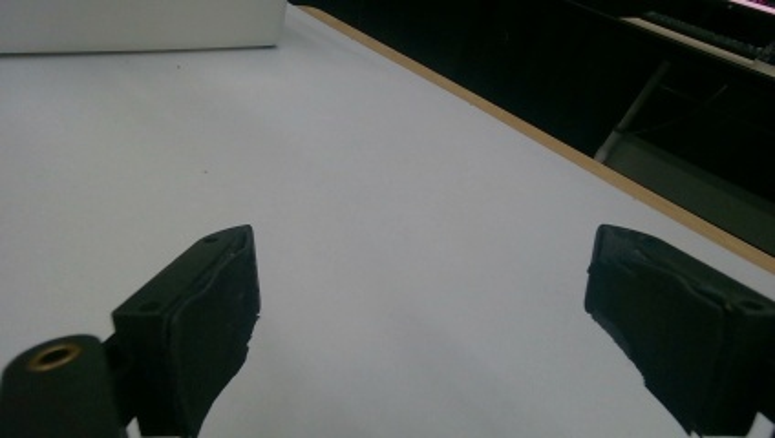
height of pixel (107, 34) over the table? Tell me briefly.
It's 19 mm up.

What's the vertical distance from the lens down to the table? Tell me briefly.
The camera is at 159 mm.

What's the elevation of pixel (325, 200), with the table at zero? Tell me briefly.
It's 0 mm up.

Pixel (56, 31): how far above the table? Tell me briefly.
It's 21 mm up.

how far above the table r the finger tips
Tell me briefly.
I'd estimate 87 mm.

